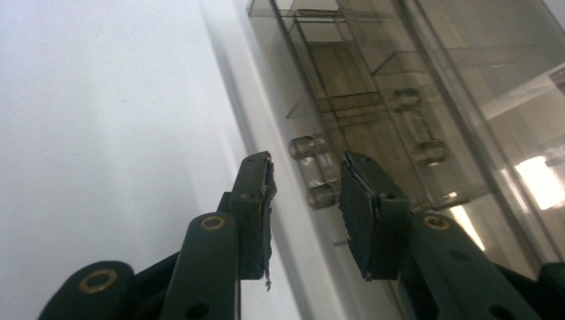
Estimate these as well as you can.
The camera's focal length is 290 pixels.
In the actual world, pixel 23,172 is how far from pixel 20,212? 0.020 m
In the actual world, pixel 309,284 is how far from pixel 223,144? 0.101 m
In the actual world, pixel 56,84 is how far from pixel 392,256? 0.191 m
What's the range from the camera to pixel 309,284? 0.173 m
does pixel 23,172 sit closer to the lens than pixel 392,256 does nope
